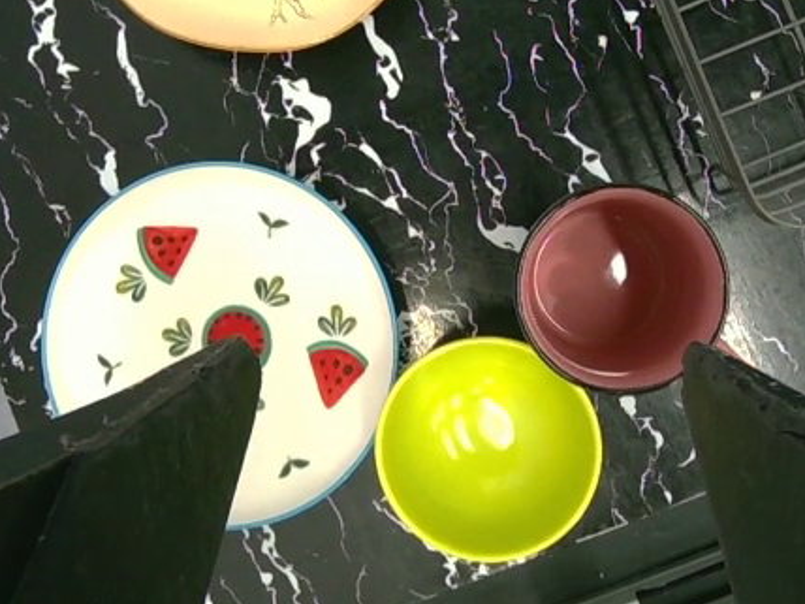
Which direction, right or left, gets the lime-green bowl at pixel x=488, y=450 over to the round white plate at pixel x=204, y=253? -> Left.
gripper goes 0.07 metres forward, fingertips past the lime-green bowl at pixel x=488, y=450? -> No.
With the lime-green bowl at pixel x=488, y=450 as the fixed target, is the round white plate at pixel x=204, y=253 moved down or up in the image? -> Down.
